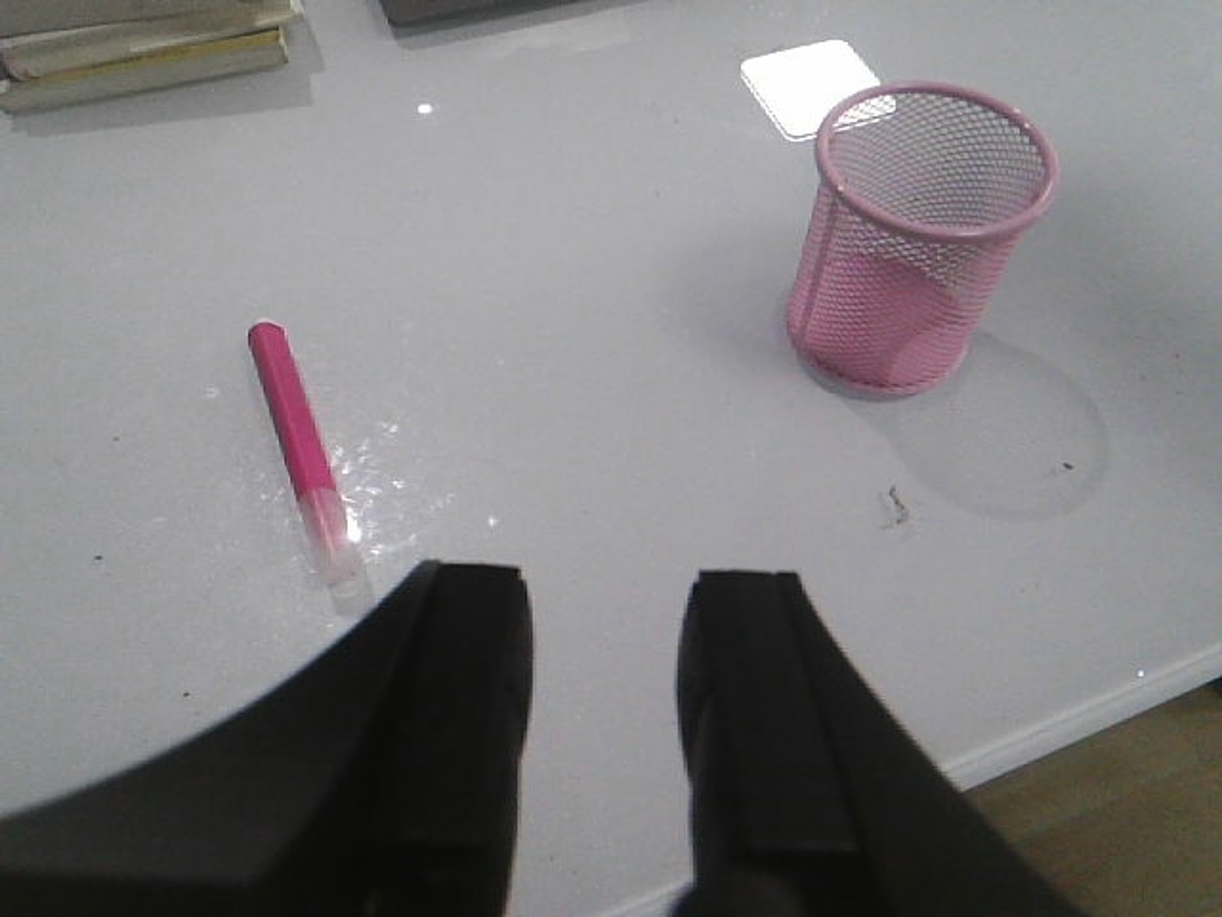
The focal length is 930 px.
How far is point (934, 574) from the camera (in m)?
0.36
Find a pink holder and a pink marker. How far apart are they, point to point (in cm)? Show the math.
Pink holder: pixel (936, 172), depth ≈ 39.0 cm
Pink marker: pixel (319, 505), depth ≈ 36.2 cm
Difference in the image plane ≈ 28.1 cm
Depth difference = 39.0 − 36.2 = 2.8 cm
Distance = √(difference in the image plane² + depth difference²) = √(28.1² + 2.8²) = 28.2 cm
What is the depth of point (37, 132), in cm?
50.4
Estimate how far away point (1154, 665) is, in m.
0.34
